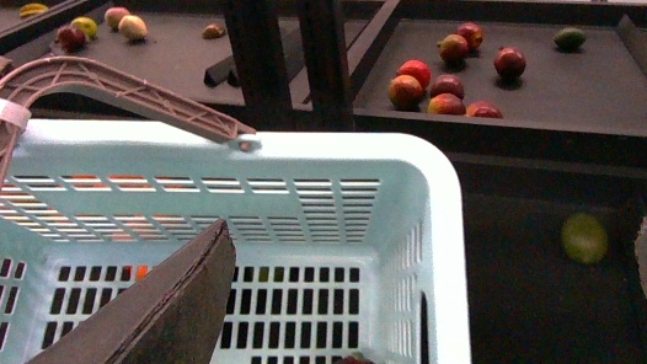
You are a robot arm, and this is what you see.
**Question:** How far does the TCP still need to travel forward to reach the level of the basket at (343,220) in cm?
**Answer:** 23 cm.

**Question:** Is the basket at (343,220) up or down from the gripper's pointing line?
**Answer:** Down.

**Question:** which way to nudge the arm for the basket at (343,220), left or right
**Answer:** Left.

